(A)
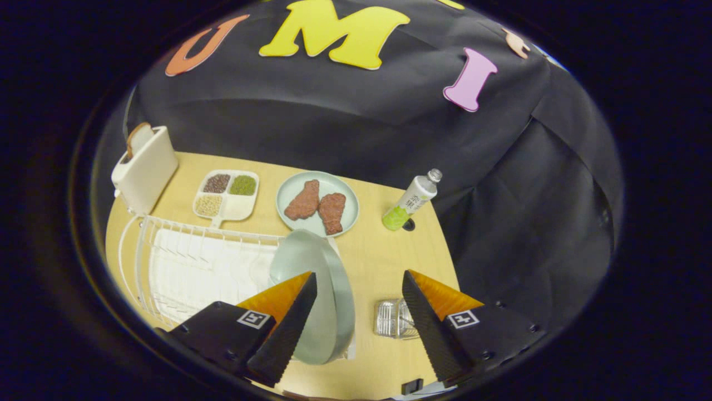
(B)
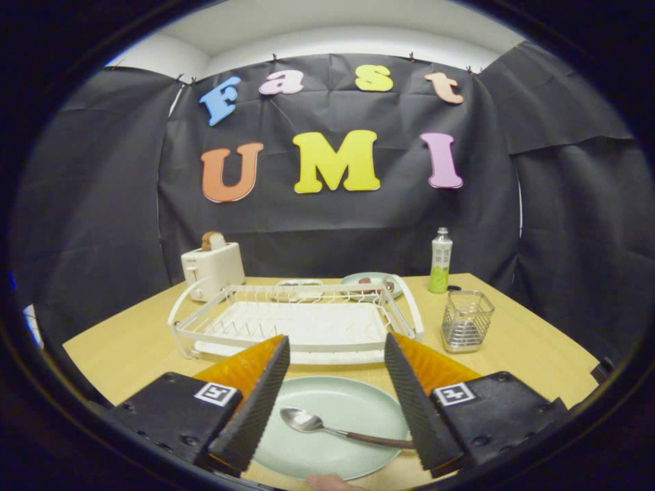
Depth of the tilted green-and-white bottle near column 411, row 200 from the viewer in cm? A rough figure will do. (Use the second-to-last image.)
39 centimetres.
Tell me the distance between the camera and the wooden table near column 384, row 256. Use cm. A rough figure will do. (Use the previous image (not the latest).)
43 centimetres.
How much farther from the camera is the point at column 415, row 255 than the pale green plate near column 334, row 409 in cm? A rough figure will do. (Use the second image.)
66 centimetres.
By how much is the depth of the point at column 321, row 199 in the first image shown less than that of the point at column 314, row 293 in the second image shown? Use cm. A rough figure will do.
13 centimetres.
